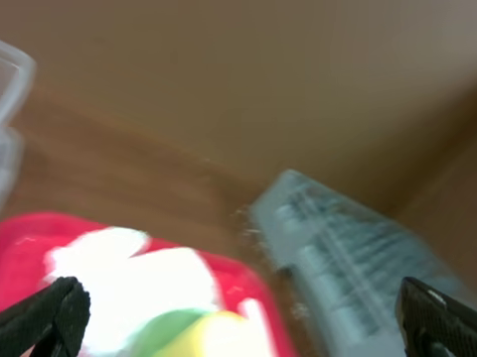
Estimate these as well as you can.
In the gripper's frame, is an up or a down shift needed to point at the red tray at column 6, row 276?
Go down.
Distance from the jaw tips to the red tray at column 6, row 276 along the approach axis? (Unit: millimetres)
122 millimetres forward.
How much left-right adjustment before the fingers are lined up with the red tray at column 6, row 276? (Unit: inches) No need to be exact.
Something like 7 inches to the left.
